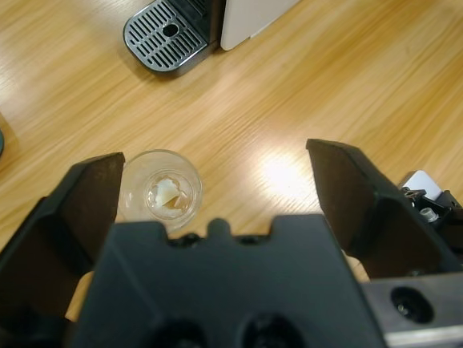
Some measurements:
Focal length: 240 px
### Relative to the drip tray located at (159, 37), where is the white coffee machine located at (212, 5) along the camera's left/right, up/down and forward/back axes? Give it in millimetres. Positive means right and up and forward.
(61, 2, -51)

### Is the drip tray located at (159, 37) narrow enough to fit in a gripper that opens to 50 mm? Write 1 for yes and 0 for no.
0

